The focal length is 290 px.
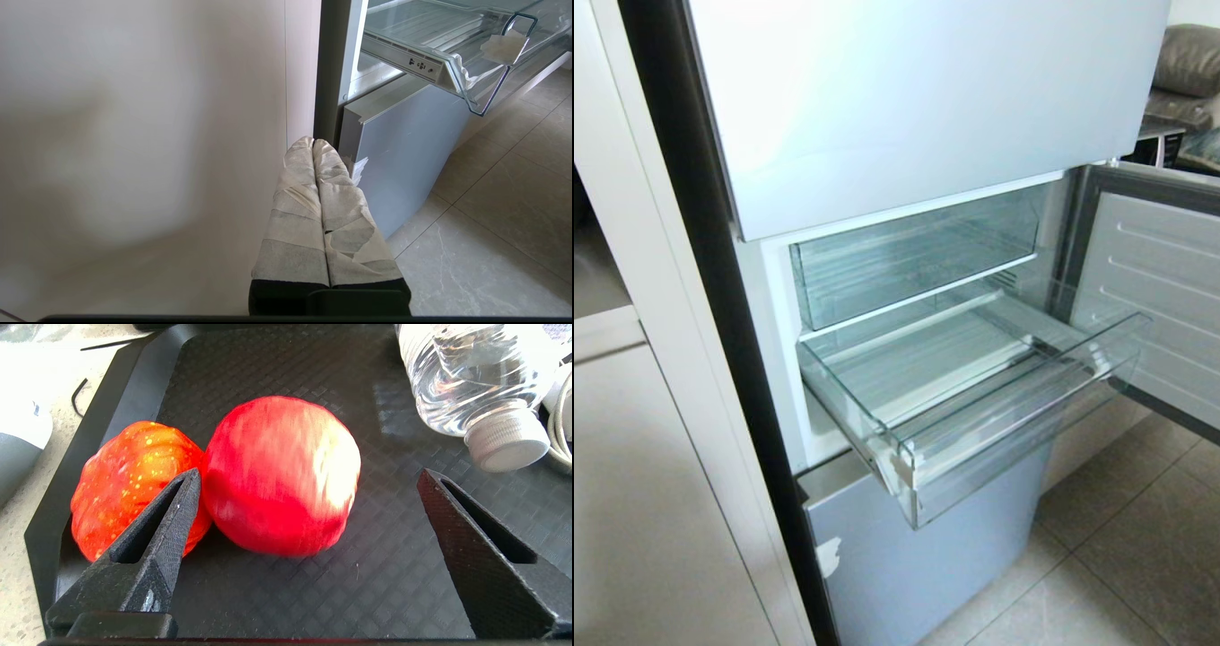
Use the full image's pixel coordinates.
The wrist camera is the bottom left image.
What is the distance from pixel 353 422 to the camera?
22.7 cm

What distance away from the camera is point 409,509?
0.19 m

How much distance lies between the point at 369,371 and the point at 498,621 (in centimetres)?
22.3

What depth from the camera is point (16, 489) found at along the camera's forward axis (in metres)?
0.23

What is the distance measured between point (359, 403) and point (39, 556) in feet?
0.80

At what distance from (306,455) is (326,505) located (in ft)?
0.08

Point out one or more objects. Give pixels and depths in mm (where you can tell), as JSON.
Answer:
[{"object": "tomato", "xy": [129, 480], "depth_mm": 143}, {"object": "apple", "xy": [282, 475], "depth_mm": 125}, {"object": "black tray", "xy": [268, 359], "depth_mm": 276}, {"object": "water bottle", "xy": [468, 381]}]

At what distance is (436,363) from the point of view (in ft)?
0.58

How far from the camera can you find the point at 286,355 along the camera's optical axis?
0.905 feet

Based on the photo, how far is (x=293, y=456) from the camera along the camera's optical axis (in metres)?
0.13

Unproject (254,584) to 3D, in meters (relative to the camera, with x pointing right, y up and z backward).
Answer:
(-0.017, -0.062, -0.179)

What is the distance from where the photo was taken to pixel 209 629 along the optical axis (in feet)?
0.55

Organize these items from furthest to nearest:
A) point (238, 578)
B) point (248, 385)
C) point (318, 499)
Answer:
point (248, 385), point (238, 578), point (318, 499)

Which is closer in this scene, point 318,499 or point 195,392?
point 318,499

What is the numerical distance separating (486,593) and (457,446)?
15.5 cm

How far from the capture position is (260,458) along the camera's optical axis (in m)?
0.13

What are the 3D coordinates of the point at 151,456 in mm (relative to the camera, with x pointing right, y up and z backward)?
(-66, 14, -148)

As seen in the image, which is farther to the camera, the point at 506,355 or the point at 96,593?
the point at 506,355
